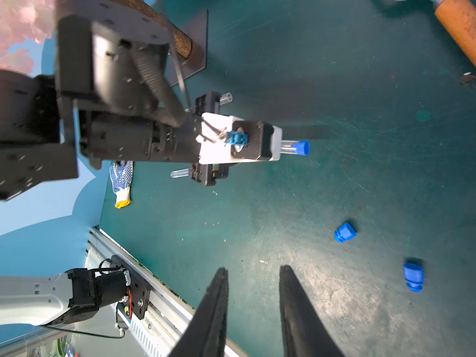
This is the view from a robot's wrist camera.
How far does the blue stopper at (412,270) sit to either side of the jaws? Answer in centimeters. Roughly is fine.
16 cm right to line up with the blue stopper at (412,270).
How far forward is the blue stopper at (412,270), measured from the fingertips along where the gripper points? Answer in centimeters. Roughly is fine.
7 cm ahead.
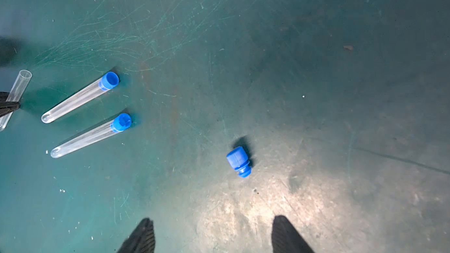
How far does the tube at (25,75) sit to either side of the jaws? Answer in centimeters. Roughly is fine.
29 cm left to line up with the tube at (25,75).
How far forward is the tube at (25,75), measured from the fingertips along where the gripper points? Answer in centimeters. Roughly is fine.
26 cm ahead.
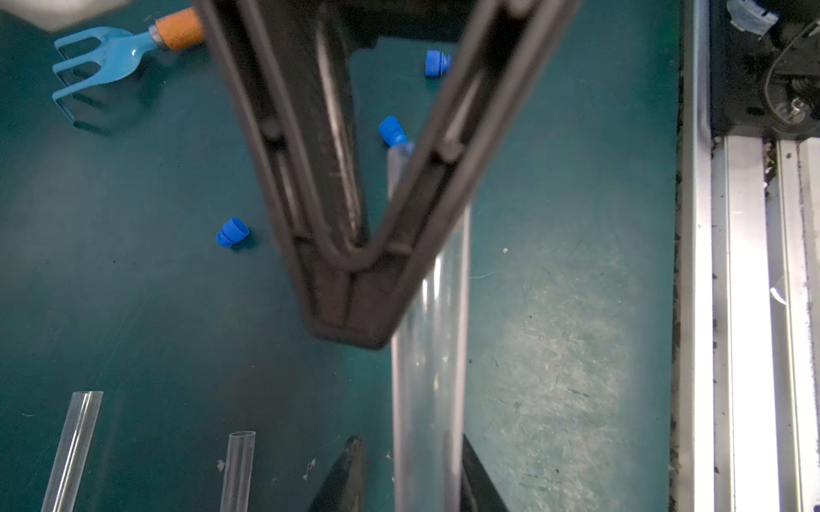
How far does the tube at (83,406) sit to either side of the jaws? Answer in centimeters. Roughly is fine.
23 cm left to line up with the tube at (83,406).
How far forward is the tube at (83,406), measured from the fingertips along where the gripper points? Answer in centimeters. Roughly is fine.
8 cm ahead.
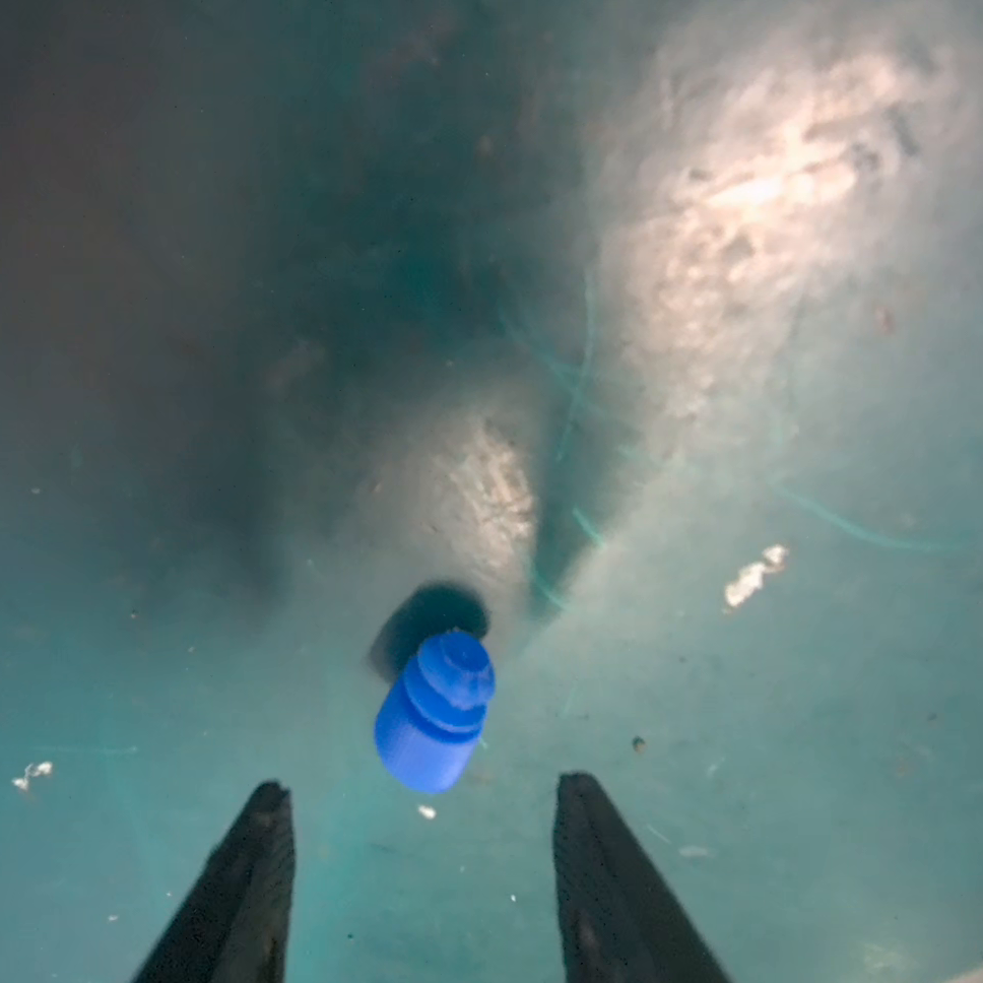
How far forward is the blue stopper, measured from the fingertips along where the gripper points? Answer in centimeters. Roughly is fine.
1 cm ahead.
